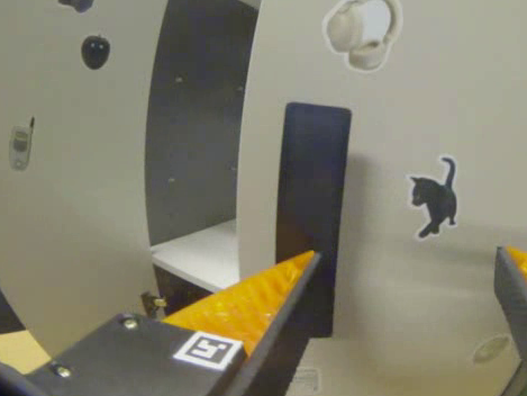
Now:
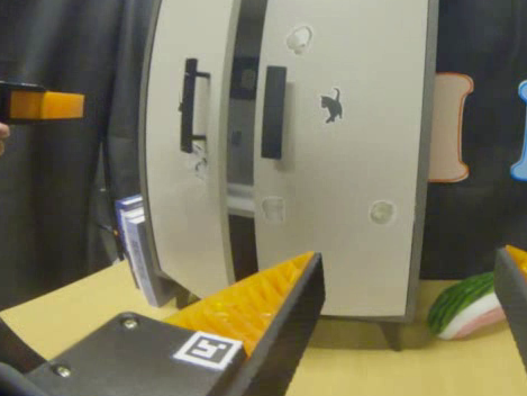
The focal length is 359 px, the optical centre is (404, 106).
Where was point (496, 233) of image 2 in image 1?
out of view
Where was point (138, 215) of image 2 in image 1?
hidden
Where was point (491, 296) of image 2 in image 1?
out of view
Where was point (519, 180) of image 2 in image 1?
out of view
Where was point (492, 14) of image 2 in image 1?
out of view
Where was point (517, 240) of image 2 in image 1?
out of view
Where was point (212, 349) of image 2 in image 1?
on the gripper
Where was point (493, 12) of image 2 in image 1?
out of view
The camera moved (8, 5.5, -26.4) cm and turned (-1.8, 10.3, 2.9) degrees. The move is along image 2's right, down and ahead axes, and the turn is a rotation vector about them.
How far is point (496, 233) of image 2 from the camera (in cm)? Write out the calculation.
Same point in image 1: out of view, so can't triangulate
Depth ≈ 97.5 cm
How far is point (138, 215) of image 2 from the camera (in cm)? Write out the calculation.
Same point in image 1: hidden, so can't triangulate
Depth ≈ 60.0 cm
